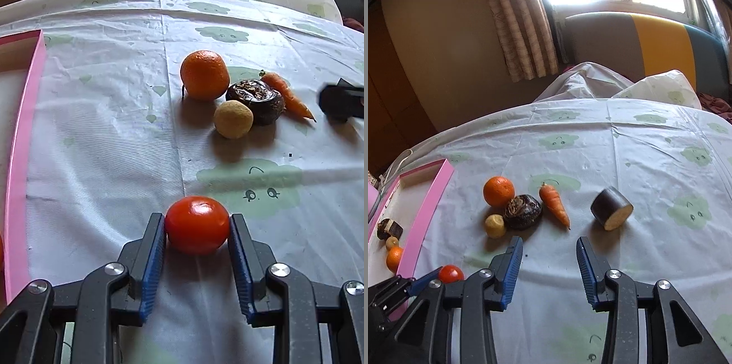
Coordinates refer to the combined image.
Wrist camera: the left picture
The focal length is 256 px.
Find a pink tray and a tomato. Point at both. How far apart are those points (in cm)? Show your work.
Pink tray: at (24, 154), depth ~ 12.7 cm
Tomato: at (198, 225), depth ~ 10.6 cm
Offset across the image ~ 10.6 cm
Depth offset = 12.7 - 10.6 = 2.1 cm
Total distance = sqrt(offset across the image**2 + depth offset**2) = sqrt(10.6**2 + 2.1**2) = 10.8 cm
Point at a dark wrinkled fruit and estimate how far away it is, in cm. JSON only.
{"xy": [255, 102], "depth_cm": 17.1}
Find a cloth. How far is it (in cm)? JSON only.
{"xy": [118, 120], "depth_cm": 16.9}
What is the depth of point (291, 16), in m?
0.397
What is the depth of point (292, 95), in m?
0.200
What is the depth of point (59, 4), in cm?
28.6
